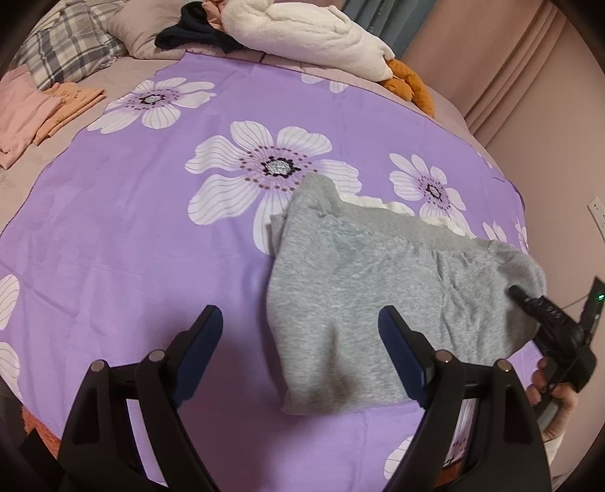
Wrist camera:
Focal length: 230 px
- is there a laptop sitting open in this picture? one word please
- no
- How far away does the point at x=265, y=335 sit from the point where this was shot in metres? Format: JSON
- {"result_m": 0.174}
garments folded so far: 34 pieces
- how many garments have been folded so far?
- 34 pieces have been folded so far.
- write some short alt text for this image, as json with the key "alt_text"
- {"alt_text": "a grey garment laid on a purple flowered bedspread, with black grippers in view"}
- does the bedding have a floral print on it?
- yes, the bedding has flowers printed on it.
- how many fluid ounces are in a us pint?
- there are 16 us fluid ounces in a us pint.
